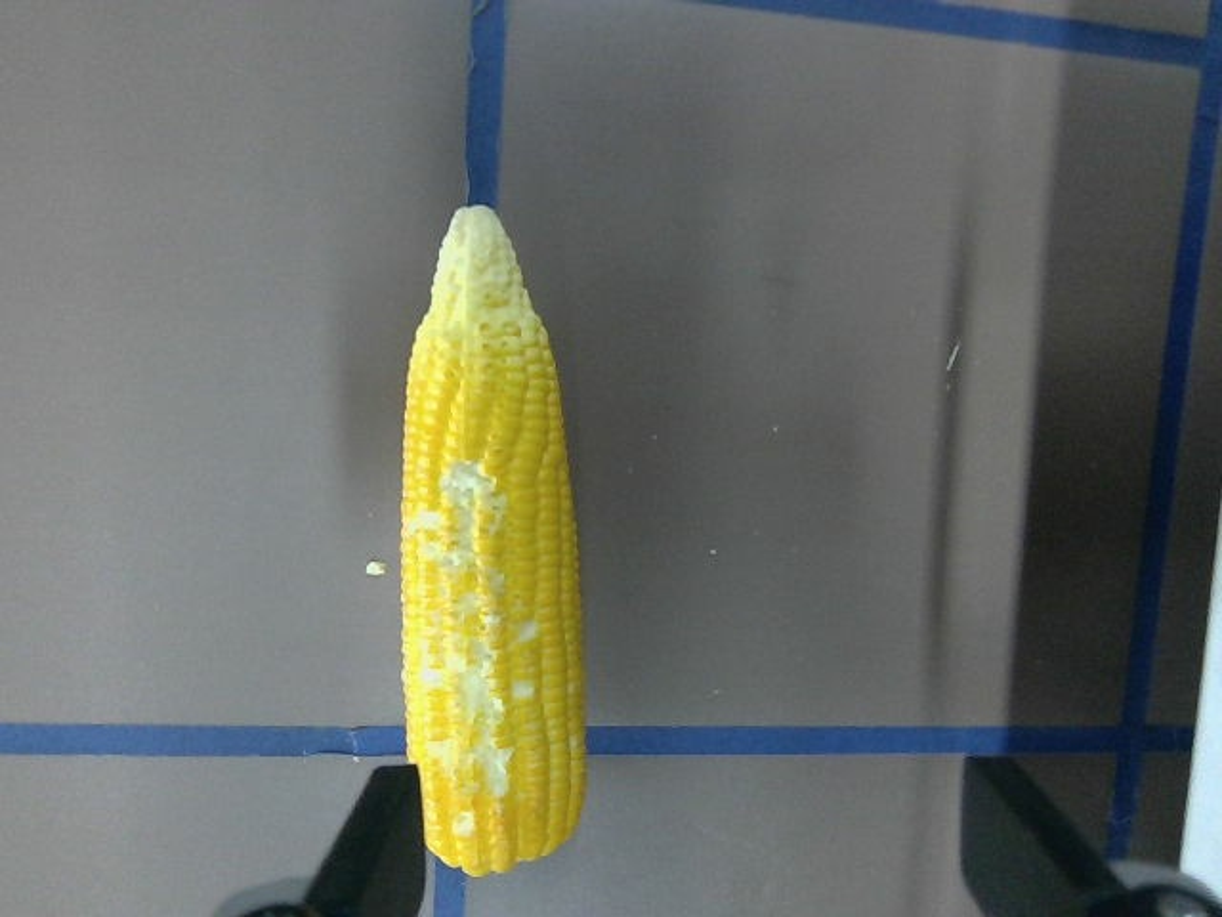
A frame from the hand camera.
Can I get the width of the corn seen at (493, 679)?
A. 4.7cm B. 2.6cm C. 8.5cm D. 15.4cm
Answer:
A
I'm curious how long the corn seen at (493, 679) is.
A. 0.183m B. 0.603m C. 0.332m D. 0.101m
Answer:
A
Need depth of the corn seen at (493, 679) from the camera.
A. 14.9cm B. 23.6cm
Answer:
B
